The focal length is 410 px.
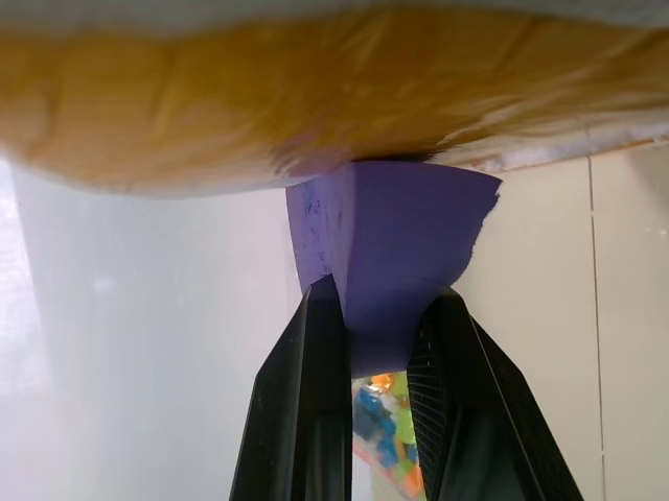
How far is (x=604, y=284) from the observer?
0.887 ft

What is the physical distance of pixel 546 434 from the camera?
2.39 inches

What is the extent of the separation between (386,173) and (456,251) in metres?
0.019

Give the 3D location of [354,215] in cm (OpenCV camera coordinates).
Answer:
(0.3, -0.6, 6.3)

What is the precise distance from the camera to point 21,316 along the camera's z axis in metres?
0.423

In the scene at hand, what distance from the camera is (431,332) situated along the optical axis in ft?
0.238

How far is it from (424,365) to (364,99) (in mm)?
47

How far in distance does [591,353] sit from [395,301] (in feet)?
0.923

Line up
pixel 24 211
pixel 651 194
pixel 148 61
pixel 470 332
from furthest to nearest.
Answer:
pixel 24 211, pixel 651 194, pixel 470 332, pixel 148 61

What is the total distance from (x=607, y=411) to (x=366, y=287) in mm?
300

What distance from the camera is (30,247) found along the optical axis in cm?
41.9

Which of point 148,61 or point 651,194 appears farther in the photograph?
point 651,194

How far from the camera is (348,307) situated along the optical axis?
71 mm

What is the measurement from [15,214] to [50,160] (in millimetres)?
431

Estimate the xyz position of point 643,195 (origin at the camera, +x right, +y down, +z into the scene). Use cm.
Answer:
(18.3, -3.4, 23.9)

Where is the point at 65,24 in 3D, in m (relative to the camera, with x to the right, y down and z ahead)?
(-0.028, -0.024, 0.042)

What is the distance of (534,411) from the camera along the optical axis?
0.063m

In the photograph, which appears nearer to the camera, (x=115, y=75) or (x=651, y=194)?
(x=115, y=75)

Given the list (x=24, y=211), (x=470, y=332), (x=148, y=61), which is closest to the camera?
(x=148, y=61)

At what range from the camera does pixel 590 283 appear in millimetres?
279

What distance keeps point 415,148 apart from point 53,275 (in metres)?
0.482

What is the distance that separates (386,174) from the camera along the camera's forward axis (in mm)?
62
